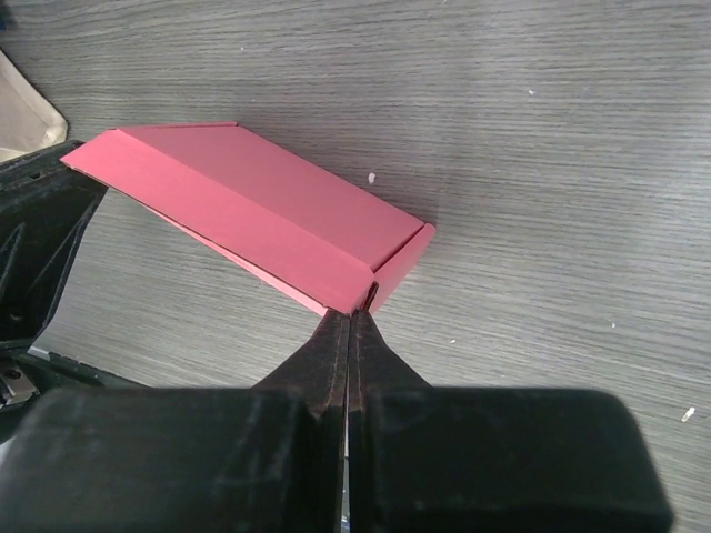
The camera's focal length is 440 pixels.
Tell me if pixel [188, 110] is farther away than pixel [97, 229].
Nope
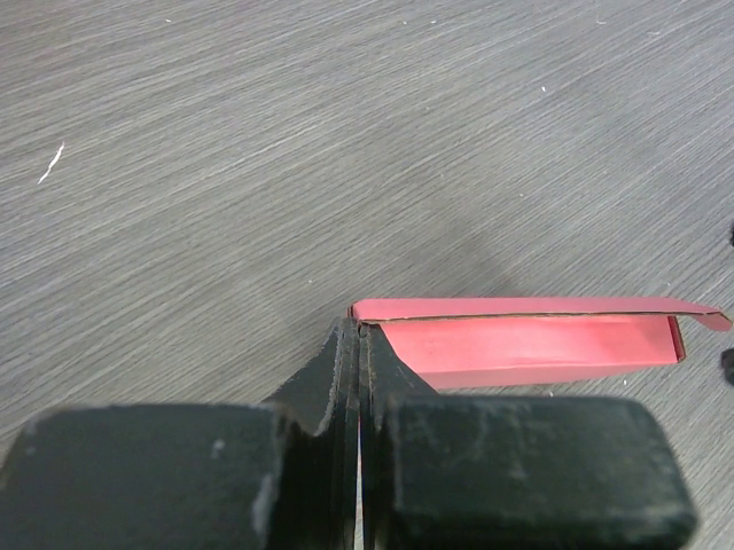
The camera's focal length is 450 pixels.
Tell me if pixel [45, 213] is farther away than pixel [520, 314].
Yep
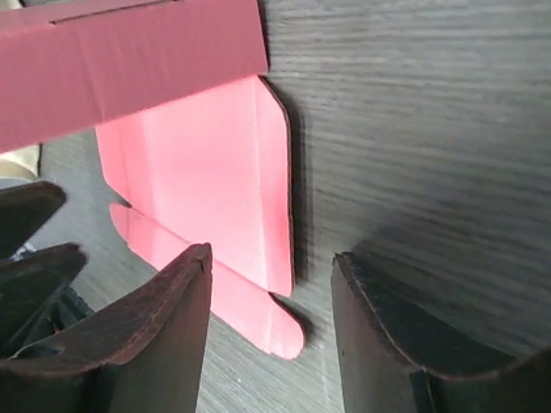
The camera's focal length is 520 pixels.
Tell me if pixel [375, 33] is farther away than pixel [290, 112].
Nope
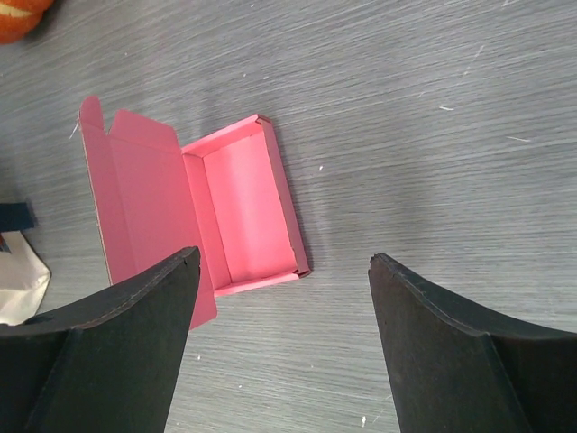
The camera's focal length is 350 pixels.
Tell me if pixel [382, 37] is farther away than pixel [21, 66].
Nope
